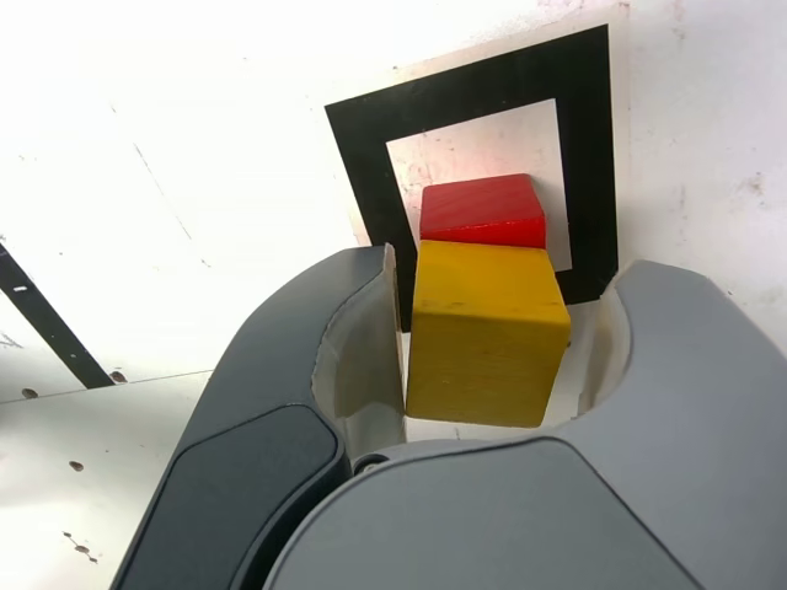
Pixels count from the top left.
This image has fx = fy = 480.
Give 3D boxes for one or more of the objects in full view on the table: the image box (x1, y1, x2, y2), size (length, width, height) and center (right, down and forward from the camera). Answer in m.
red cube: [419, 175, 546, 250]; [0.039, 0.010, 0.042]; [0.030, -0.032, 0.167] m

